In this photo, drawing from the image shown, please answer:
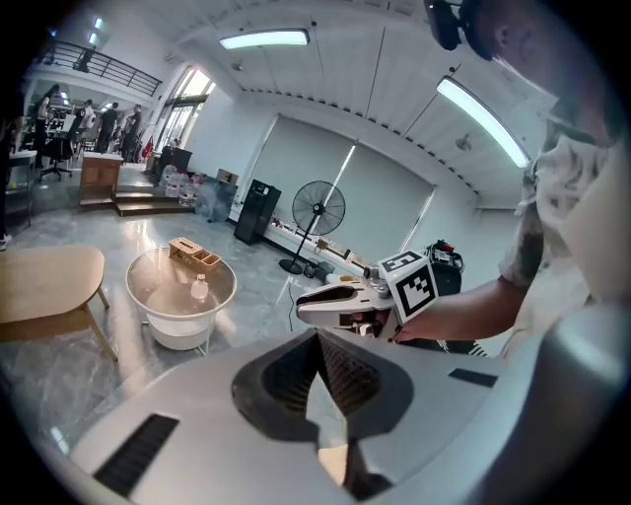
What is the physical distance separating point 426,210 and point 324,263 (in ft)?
8.03

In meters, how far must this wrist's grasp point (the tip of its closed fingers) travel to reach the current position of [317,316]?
0.09

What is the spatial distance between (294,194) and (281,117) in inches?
78.11

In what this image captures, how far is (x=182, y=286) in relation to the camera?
26.72 inches

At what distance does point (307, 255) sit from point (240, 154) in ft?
9.43

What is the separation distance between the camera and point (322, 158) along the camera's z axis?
286.0 centimetres

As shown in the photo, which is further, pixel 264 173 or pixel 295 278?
pixel 264 173

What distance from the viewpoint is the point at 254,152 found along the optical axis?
9.439ft

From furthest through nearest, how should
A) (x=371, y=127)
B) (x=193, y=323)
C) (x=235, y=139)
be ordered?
(x=235, y=139) → (x=371, y=127) → (x=193, y=323)

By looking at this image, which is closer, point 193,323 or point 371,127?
point 193,323

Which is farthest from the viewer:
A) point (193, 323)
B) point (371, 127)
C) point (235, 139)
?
point (235, 139)

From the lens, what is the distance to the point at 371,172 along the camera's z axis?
9.111ft

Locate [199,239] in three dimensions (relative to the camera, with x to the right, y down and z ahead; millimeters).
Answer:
(-1840, -210, 1993)

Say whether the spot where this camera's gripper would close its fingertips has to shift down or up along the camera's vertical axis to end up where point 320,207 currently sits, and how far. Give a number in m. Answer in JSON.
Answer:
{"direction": "up", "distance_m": 0.782}

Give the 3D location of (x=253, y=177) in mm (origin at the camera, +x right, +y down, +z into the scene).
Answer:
(-1483, -1795, 3162)

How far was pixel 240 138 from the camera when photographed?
2806 mm

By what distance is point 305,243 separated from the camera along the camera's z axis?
3167 millimetres

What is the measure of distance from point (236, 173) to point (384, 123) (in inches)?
131.18

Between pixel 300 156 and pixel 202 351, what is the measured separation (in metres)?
3.55

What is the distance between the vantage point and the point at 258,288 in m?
1.74

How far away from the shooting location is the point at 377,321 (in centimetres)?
18.5

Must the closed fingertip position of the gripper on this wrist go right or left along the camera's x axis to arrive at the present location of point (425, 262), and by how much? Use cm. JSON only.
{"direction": "right", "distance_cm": 13.0}

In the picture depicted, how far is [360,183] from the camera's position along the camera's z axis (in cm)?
286.4

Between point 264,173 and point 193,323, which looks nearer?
point 193,323

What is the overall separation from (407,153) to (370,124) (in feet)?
3.00

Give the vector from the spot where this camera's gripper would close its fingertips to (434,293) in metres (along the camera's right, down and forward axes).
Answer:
(0.150, 0.002, 0.055)

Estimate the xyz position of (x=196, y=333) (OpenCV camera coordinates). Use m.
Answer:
(-0.736, 0.502, 0.701)
